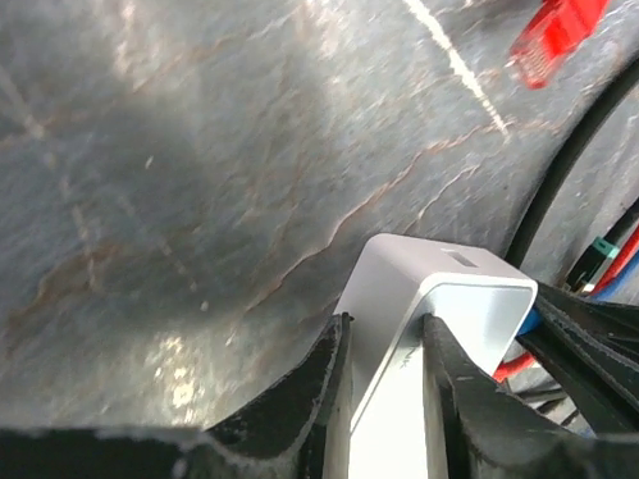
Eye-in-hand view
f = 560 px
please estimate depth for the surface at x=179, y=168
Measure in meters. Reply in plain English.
0.105 m, roughly.
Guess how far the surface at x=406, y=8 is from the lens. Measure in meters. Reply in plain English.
It's roughly 0.119 m from the lens.
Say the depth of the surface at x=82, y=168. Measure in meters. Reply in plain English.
Around 0.095 m.
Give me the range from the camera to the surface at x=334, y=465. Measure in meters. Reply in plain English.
0.103 m from the camera.
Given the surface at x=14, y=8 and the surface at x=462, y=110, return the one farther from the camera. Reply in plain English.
My answer is the surface at x=462, y=110.
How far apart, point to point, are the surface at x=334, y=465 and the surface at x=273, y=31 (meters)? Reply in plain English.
Straight line: 0.080 m.
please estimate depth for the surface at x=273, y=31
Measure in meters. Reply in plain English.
Roughly 0.103 m.
